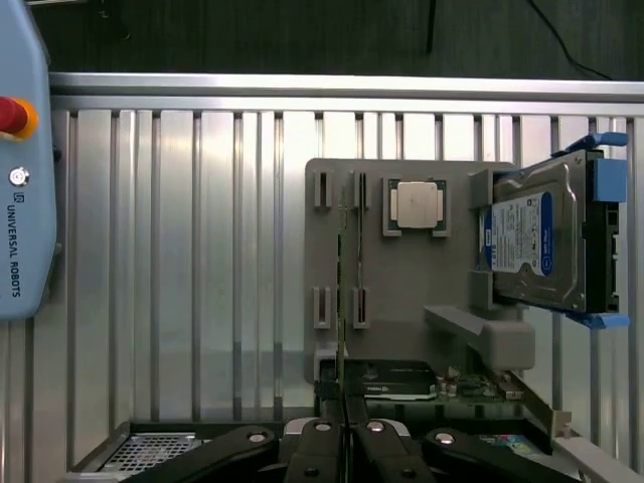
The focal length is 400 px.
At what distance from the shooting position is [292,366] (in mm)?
384

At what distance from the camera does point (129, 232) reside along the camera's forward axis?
0.381m

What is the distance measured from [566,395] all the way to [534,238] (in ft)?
0.692

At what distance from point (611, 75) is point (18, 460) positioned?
1.734 metres

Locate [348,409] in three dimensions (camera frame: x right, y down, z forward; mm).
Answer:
(9, 51, 124)

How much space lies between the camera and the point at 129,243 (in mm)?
381

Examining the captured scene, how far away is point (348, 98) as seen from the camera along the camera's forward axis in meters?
0.397

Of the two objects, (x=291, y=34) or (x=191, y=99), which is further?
(x=291, y=34)

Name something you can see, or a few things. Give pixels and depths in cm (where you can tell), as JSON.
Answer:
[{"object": "thin green ram", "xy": [341, 302]}, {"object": "grey holder", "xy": [423, 292], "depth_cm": 38.3}]

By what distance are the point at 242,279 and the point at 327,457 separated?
0.306 meters

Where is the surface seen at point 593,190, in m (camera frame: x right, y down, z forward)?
(0.166, -0.034, 0.239)

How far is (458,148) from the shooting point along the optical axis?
15.53 inches

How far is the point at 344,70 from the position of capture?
4.089 feet

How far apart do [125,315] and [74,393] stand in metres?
0.091

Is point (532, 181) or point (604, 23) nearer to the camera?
point (532, 181)

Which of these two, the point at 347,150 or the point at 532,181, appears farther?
the point at 347,150

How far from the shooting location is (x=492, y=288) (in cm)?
35.1

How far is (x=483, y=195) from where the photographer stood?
0.359 metres
